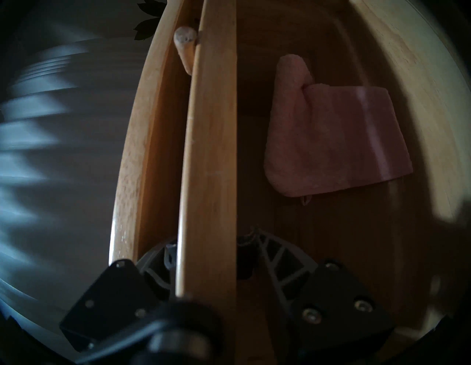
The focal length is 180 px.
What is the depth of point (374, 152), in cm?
15.3
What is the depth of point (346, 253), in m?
0.188
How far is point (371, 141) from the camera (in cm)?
15.6
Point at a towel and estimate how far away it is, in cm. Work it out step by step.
Position in the image: (334, 138)
Edges: (267, 131), (393, 107)
Size in pixels = sqrt((393 - 267)^2 + (131 - 107)^2) = 128 px
Real size ≈ 14.4 cm
Depth = focal length * real size / size in pixels = 180 * 14.4 / 128 = 20.2 cm
